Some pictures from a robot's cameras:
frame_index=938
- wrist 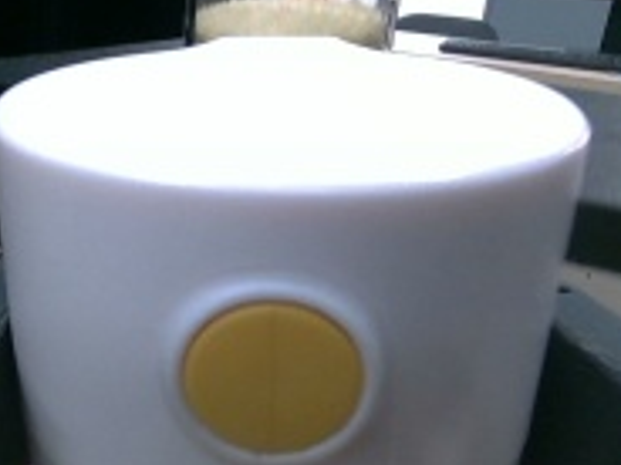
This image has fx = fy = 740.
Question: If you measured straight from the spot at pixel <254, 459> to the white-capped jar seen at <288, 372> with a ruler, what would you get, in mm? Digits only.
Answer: 9

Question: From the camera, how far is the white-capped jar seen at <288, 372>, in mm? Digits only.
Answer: 60

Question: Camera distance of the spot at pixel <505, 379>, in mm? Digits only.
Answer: 72

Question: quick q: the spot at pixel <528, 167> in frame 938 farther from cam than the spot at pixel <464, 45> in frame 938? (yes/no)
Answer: no

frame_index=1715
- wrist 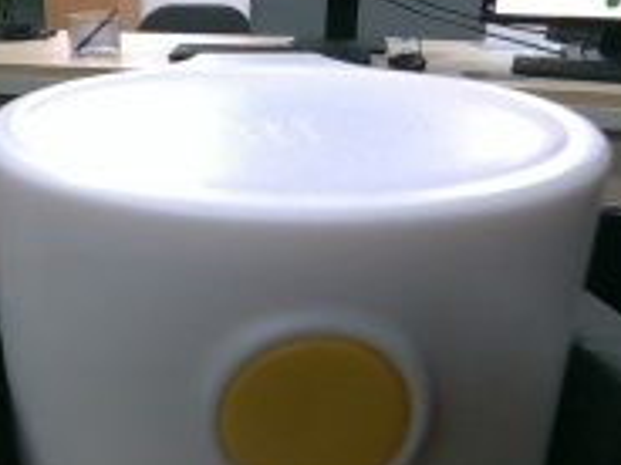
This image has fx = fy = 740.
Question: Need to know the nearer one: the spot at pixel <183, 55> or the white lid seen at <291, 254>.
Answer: white lid seen at <291, 254>

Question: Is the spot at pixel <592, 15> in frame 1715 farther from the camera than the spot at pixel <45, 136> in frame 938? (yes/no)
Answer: yes

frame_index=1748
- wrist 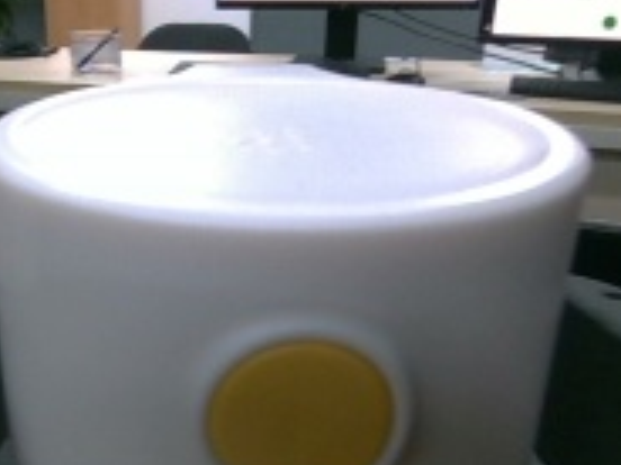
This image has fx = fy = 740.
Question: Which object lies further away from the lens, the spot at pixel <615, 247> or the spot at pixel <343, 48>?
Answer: spot at pixel <343, 48>

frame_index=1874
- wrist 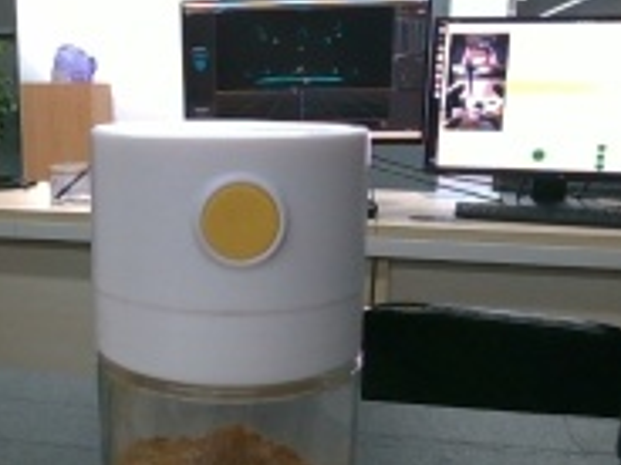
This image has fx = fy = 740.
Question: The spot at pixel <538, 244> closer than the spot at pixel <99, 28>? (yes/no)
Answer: yes

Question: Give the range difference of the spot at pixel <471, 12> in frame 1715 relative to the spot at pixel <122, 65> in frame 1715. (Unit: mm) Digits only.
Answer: 425

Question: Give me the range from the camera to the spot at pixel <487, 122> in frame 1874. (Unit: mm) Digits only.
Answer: 1743

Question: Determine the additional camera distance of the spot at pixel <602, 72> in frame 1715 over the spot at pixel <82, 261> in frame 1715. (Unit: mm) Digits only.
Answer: 1431

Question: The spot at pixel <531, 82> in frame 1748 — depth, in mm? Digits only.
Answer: 1581

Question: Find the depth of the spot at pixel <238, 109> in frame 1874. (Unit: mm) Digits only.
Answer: 1848

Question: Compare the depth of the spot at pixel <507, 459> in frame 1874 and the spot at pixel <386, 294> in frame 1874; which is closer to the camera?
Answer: spot at pixel <507, 459> in frame 1874

